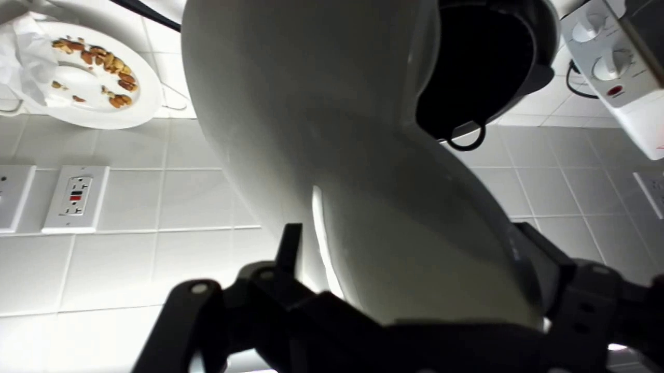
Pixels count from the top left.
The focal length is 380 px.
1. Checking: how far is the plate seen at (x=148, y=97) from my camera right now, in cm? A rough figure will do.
The depth is 60 centimetres.
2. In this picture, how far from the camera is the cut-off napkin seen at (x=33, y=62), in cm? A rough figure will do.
The camera is 47 centimetres from the cut-off napkin seen at (x=33, y=62).
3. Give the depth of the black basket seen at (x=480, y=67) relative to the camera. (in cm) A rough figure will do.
I'd estimate 26 centimetres.
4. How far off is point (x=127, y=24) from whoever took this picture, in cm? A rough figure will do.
That's 51 centimetres.
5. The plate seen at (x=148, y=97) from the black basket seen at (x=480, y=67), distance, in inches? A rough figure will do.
21 inches
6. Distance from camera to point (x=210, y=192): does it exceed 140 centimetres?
no
